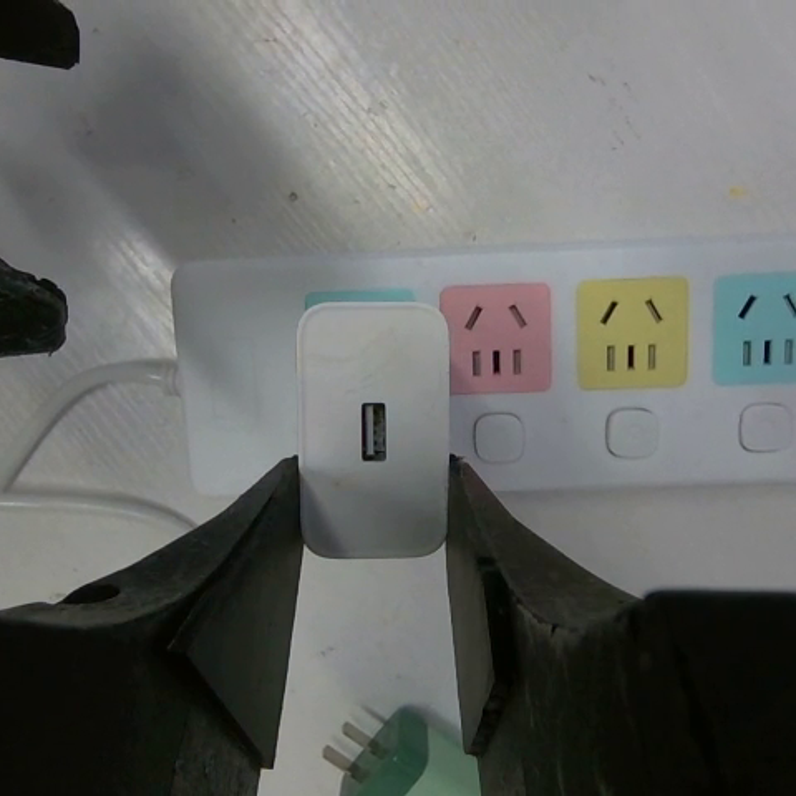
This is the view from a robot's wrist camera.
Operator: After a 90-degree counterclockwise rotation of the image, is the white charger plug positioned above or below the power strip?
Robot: below
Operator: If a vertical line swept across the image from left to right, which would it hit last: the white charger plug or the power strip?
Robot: the power strip
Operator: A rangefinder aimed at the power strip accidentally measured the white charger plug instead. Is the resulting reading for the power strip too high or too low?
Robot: too low
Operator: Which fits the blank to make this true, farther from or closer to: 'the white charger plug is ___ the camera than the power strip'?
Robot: closer to
